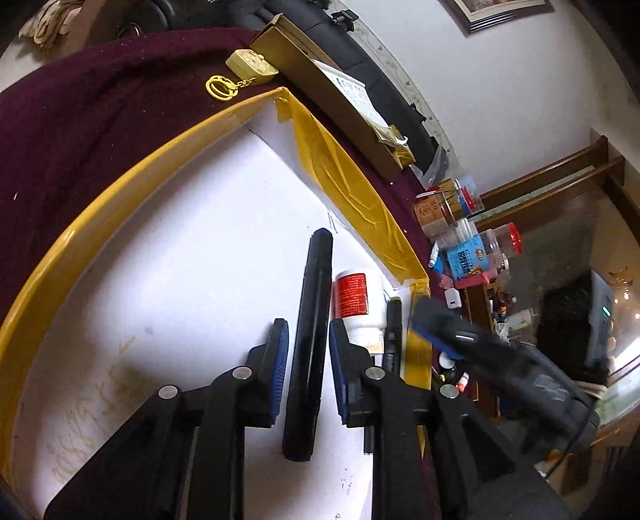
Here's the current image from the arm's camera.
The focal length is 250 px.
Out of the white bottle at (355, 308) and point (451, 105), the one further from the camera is point (451, 105).
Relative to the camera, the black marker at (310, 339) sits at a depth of 129 mm.
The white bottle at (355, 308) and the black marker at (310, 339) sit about 38 mm from each other.
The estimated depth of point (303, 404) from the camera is 111 mm.
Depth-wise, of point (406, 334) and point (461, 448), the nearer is point (461, 448).
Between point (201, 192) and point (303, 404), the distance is 121 mm.
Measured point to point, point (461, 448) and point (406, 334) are 186 mm apart.
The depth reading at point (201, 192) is 116 mm.
